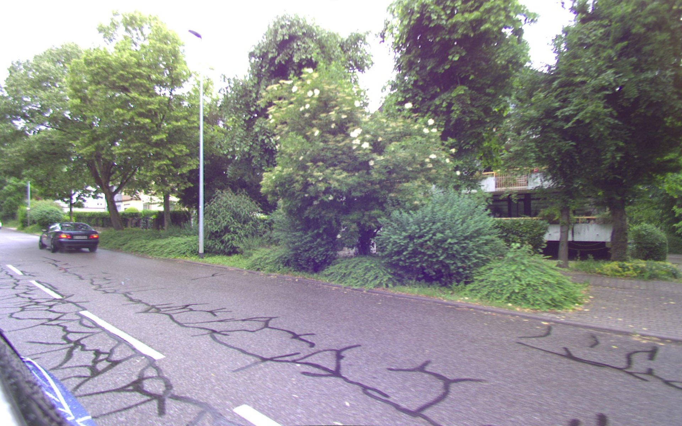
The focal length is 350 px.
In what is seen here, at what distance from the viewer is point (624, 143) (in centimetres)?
992

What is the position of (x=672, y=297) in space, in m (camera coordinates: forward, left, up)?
(6.85, -6.52, -1.61)

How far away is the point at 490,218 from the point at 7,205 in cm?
5793

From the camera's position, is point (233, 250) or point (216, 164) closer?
point (233, 250)

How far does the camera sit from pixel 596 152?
9677 millimetres

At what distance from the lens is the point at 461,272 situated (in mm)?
7587

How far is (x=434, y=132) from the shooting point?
8465 millimetres

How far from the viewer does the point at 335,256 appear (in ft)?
31.2

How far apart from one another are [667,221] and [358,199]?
164 ft

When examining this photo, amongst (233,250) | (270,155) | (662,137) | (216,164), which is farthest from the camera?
(216,164)

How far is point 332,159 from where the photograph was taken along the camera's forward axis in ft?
29.1

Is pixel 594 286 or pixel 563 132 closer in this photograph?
pixel 594 286

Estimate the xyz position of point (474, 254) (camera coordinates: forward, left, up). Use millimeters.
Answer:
(7515, -2938, -867)

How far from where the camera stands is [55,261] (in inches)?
509

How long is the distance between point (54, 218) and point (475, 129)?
38.0m

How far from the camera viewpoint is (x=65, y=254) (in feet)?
49.1

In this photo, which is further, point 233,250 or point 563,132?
point 233,250

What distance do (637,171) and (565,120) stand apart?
4.16m

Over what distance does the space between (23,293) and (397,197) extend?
26.8 feet

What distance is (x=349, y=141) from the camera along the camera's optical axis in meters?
8.35

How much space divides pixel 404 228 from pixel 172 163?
12.2 metres

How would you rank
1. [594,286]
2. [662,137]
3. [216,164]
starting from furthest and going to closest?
[216,164] → [662,137] → [594,286]

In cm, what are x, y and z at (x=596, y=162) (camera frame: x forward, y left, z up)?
(960, -707, 131)
